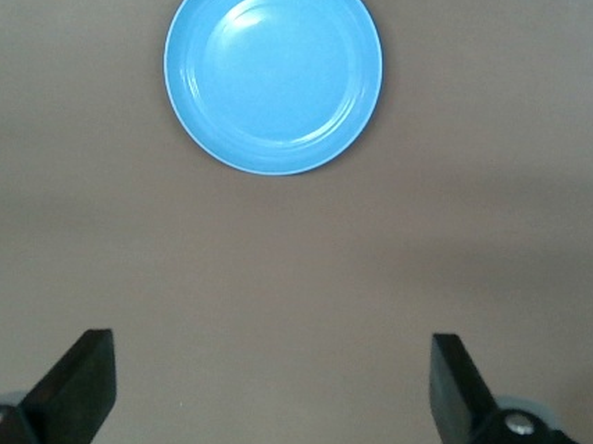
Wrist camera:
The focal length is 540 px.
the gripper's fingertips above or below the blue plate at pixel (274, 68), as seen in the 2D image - below
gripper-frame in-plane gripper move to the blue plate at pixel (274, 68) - left: 2.3 cm; up: 9.6 cm
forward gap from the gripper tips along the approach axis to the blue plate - 36.0 cm
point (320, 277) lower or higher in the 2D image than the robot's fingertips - higher
